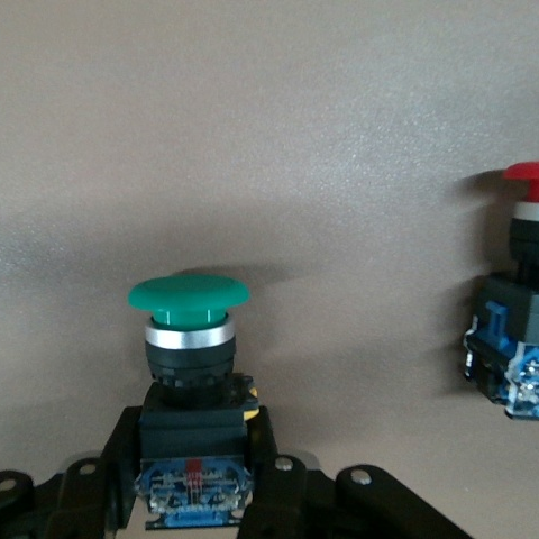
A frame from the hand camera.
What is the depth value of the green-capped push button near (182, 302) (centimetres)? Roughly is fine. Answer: 13 centimetres
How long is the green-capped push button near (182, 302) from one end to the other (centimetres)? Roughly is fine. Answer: 3 centimetres
